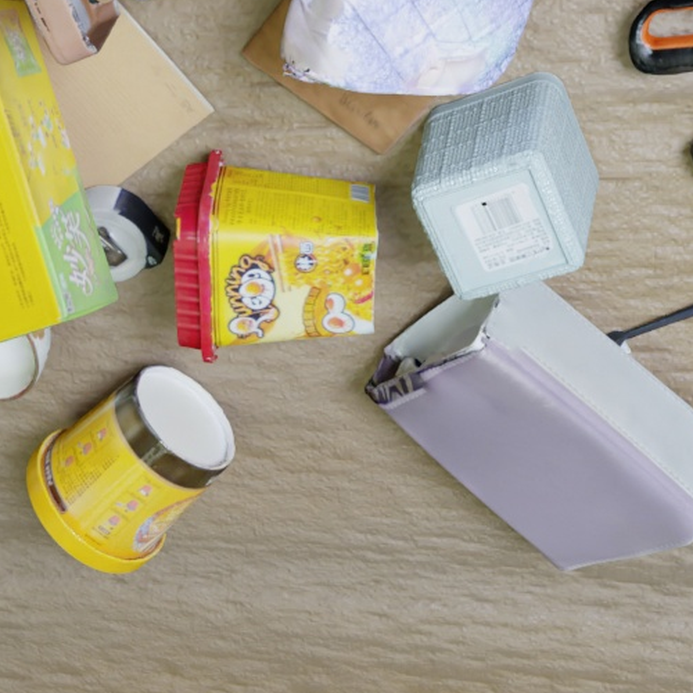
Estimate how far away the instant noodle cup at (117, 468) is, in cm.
92.5
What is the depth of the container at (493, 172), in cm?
74.9
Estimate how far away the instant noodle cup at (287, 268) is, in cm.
81.5
